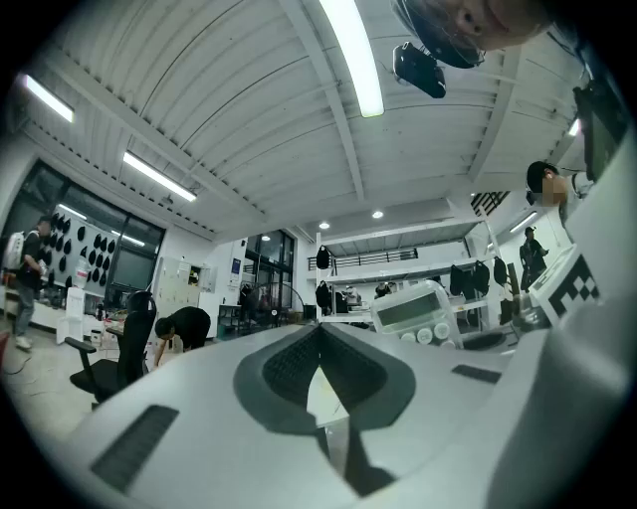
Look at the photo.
Give me the depth of the spot at (199,164).
5.1 feet
Does the gap between the lens and the spot at (208,254) exceed 8.5 feet?
yes
Estimate how far from the lens the spot at (308,144) is.
5.0 feet
In terms of distance to the camera, which is greater: the spot at (282,208) or the spot at (360,127)?
the spot at (282,208)
I want to know how far the spot at (250,145) is from the camera.
4.8 feet
From this vantage point, how far off is the spot at (379,181)?
6.8 feet
Measure the spot at (208,254) to the spot at (199,164), straight line.
8.3 feet
